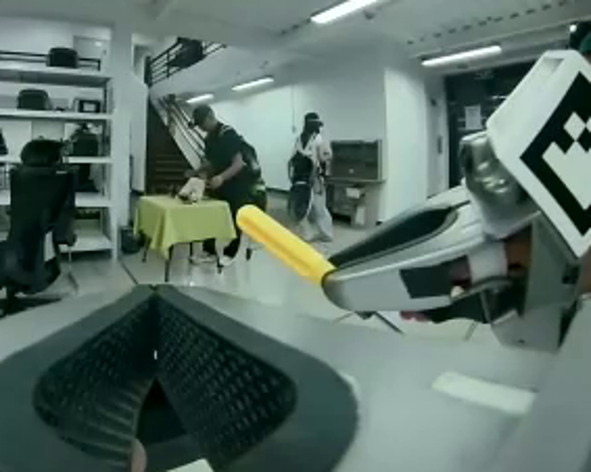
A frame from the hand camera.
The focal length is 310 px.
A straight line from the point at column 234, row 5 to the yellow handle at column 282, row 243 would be 3.94 meters long.
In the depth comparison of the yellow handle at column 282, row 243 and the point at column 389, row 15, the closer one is the yellow handle at column 282, row 243.
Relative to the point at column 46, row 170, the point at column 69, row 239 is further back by 0.70 meters.
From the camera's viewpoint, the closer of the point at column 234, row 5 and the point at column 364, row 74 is the point at column 234, row 5.
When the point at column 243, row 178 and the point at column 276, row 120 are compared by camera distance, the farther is the point at column 276, row 120.
